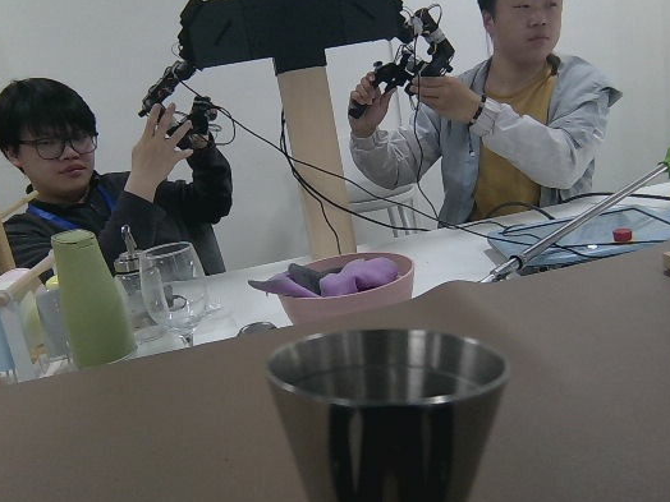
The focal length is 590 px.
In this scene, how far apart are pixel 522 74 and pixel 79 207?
108.6cm

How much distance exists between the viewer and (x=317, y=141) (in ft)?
3.92

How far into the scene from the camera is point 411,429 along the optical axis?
110mm

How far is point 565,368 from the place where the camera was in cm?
46.1

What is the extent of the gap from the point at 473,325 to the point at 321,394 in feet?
1.48

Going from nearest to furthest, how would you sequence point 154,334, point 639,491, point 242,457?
point 639,491, point 242,457, point 154,334

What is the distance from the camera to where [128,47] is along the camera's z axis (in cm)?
230.5

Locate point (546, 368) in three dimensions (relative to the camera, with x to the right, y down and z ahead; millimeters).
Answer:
(166, 92, 466)

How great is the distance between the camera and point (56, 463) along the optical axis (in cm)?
45.1

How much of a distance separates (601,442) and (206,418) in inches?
11.50

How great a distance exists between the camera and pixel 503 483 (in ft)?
1.14

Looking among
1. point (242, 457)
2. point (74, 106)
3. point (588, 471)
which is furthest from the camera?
point (74, 106)

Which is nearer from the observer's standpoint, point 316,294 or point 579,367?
point 579,367

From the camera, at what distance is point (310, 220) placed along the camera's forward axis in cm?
123.0

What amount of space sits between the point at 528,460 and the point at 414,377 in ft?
0.85

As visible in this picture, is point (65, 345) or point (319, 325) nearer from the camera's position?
point (319, 325)

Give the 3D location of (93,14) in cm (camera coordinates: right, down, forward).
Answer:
(-91.3, -89.7, 225.9)

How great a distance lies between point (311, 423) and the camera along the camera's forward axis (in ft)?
0.38

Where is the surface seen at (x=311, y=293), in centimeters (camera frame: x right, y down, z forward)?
(-3.0, 5.3, 75.3)

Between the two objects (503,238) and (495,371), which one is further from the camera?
(503,238)

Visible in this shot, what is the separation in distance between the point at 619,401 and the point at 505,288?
249mm

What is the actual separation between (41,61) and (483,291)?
2.20m

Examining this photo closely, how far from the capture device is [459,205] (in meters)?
1.60
